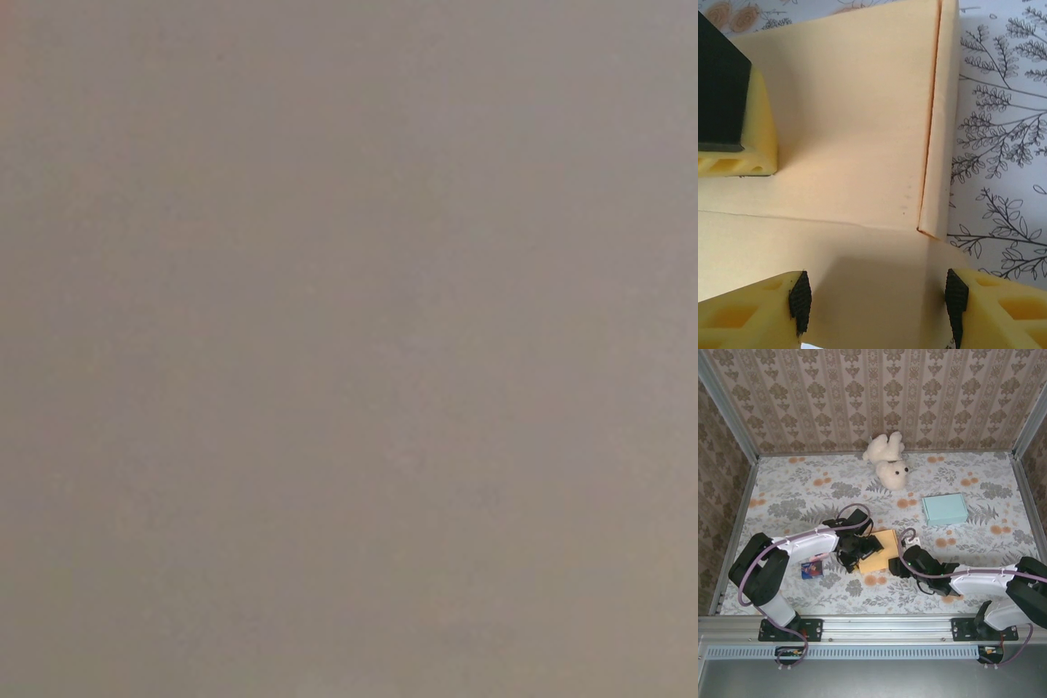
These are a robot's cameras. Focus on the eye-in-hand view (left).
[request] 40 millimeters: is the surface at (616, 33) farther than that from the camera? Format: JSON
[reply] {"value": true}
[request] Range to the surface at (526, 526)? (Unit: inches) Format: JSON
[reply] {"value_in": 3.7}
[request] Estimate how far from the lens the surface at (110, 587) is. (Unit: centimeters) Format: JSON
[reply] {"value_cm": 8.5}
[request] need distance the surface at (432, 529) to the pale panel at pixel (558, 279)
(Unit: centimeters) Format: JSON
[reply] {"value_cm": 1.8}
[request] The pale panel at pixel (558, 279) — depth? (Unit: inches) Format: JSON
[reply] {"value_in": 3.5}
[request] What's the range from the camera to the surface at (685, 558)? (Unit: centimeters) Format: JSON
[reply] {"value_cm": 9.9}
